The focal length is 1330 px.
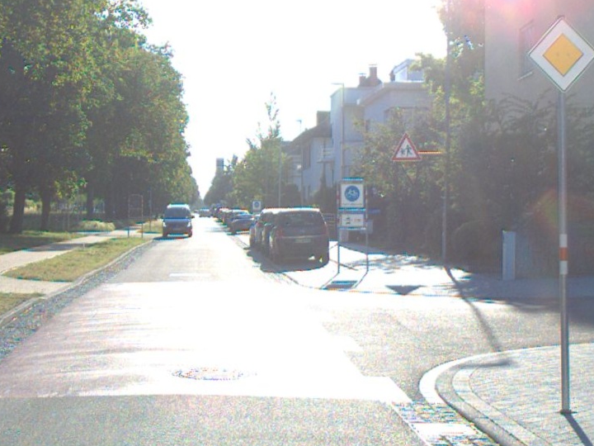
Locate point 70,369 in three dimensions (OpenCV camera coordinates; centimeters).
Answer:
(-230, 142, 1354)

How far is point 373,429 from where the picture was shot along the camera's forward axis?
10.0 m

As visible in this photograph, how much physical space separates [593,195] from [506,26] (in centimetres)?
879

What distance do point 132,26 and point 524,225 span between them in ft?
126

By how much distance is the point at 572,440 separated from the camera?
955 cm

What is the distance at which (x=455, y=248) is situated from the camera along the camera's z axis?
3671 centimetres

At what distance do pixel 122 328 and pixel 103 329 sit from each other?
0.82 ft

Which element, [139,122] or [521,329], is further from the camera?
[139,122]

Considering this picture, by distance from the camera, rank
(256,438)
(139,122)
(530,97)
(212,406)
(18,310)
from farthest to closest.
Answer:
(139,122) > (530,97) > (18,310) > (212,406) > (256,438)

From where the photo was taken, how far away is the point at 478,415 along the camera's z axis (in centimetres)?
1083

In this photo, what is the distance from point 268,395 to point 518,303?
11.7 metres

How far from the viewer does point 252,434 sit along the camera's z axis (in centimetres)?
968

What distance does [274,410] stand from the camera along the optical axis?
35.6 ft

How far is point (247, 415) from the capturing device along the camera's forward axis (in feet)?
34.4

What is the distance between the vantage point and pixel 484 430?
33.5 feet

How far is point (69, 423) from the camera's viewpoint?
10077 millimetres

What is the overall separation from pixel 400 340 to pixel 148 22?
178 ft

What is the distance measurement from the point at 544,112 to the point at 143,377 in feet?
78.7

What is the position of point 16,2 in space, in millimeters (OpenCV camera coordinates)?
(-6743, -5070, 31909)

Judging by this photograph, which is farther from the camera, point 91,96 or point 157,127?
point 157,127

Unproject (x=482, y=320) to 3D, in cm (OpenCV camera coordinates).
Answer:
(265, 132, 1909)

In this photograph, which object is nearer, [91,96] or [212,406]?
[212,406]

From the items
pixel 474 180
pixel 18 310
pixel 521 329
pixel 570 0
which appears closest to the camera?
pixel 521 329
